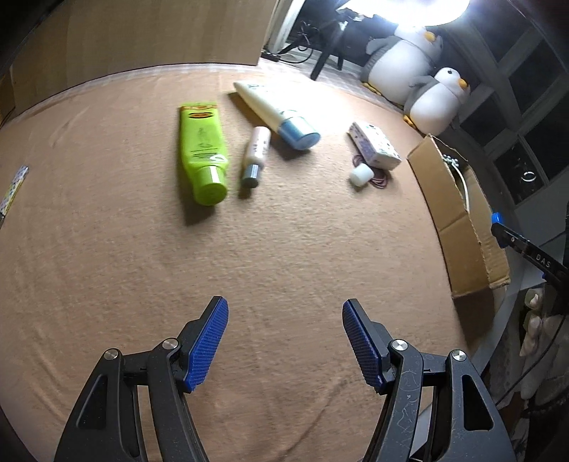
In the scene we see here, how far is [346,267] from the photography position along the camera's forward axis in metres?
0.193

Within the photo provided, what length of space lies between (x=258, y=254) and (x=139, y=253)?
96mm

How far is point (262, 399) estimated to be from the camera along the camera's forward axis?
12.6 cm

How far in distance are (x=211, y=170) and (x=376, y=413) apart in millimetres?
258

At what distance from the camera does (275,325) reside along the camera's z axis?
0.153m

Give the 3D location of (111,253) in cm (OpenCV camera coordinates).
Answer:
(-13.5, 1.2, 13.1)

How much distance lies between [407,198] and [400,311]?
16.6cm

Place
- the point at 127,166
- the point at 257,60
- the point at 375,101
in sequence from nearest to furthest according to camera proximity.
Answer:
the point at 127,166, the point at 257,60, the point at 375,101

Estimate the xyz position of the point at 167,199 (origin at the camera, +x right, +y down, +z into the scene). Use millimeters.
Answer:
(-99, -33, 165)

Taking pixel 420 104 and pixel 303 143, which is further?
pixel 420 104

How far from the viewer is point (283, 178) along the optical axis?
0.212 m

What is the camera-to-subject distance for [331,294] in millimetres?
178

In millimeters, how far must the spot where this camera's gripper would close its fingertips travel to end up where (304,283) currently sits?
47

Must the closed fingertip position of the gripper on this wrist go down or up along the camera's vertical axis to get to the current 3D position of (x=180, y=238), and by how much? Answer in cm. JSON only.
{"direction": "up", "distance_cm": 3.5}

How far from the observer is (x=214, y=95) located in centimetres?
24.1

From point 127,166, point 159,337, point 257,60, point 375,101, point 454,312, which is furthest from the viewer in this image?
point 375,101

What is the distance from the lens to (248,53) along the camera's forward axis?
295 mm

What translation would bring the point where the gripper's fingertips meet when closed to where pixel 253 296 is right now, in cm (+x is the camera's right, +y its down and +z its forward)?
(-2.3, 0.9, 2.7)

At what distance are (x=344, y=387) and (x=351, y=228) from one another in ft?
0.494

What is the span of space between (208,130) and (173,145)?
0.040m

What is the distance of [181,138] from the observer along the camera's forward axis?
0.188 metres

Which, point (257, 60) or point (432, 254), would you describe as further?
point (257, 60)

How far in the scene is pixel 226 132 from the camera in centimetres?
21.7

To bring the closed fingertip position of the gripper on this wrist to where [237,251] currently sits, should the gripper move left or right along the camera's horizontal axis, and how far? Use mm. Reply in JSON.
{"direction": "left", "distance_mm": 36}

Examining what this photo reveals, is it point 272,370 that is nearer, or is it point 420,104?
point 272,370

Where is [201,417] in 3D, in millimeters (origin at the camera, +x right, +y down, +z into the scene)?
(-58, 126, 106)

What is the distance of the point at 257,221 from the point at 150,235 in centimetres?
9.0
